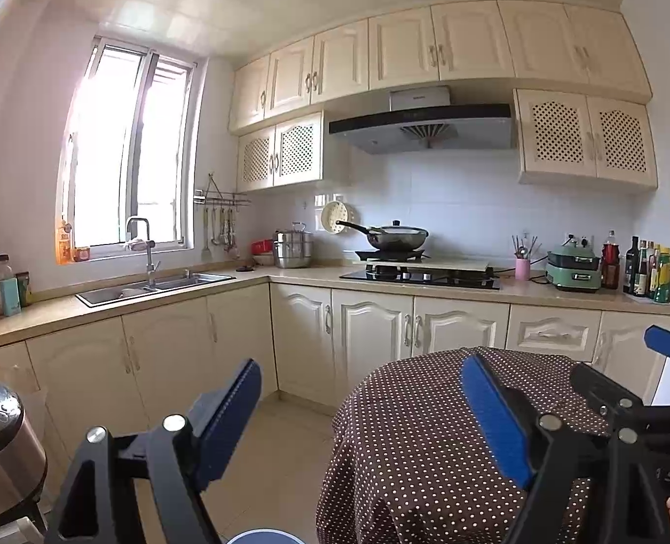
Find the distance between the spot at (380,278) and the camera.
The camera is 143.7 cm from the spot at (380,278).

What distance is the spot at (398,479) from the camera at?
32.2 cm from the camera.

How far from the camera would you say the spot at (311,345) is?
157.6 cm or so.

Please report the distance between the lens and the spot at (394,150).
Roughly 175.7 cm.

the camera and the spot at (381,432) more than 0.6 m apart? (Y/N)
N

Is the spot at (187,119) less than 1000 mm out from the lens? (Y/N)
N

